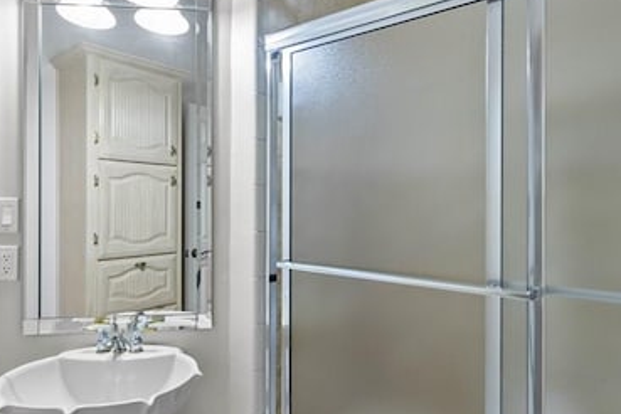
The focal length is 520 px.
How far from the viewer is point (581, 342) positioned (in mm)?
1142

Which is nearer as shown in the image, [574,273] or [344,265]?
[574,273]

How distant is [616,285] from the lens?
1.10 metres

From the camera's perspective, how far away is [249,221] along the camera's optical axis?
66.2 inches

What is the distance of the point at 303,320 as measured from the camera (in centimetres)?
167

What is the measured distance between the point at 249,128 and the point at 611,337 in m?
1.14

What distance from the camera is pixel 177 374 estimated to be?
1.58m

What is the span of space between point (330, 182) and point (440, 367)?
0.61m

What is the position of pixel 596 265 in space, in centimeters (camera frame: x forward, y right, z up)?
(112, 61, -12)

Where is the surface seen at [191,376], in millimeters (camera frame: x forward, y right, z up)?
(1508, -349, -492)

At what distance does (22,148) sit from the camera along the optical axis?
1627 mm

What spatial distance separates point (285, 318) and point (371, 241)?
0.43m

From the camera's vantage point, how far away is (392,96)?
143 centimetres

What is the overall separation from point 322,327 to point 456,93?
0.80 metres

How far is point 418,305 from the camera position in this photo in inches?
54.7

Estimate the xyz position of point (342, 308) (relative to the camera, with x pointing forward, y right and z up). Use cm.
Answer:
(157, 10, -31)

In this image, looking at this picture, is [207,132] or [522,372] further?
[207,132]

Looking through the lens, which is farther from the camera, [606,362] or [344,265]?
[344,265]

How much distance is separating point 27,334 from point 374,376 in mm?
1094

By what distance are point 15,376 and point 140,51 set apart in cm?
107

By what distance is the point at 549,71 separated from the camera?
1177 millimetres
